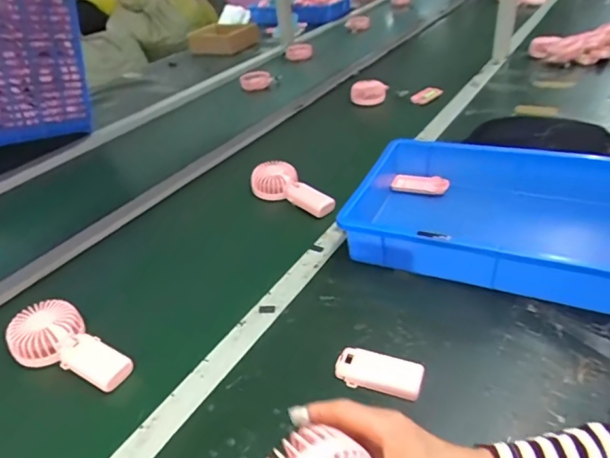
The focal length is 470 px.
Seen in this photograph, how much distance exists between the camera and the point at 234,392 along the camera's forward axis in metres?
0.525

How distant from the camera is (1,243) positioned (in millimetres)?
971

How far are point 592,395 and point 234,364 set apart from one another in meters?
0.389

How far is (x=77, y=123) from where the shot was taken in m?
1.209

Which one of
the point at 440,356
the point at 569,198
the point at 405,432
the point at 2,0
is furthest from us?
the point at 2,0

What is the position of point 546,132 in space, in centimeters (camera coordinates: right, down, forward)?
(47.1, -18.8, 92.3)

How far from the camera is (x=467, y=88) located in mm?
1276

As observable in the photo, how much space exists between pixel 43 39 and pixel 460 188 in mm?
996

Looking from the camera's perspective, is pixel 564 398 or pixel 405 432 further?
pixel 564 398

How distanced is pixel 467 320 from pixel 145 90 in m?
1.517

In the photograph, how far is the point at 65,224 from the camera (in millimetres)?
1133

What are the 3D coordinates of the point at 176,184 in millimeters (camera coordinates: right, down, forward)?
(-302, -104, 1117)

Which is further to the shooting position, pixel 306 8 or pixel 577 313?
pixel 306 8

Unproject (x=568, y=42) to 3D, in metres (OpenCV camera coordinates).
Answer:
(0.818, -0.580, 1.473)

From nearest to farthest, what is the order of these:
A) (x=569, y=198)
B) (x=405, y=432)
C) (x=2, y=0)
(x=405, y=432) < (x=569, y=198) < (x=2, y=0)

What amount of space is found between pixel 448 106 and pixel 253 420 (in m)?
1.065

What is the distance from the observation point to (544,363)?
0.530 metres

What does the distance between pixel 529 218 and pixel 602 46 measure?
1.042 meters

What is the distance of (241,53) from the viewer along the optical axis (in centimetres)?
190.6

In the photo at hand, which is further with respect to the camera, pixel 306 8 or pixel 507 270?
pixel 306 8

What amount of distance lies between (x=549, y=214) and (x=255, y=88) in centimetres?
98.2

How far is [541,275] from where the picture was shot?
0.576m

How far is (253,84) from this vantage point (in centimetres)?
144.2
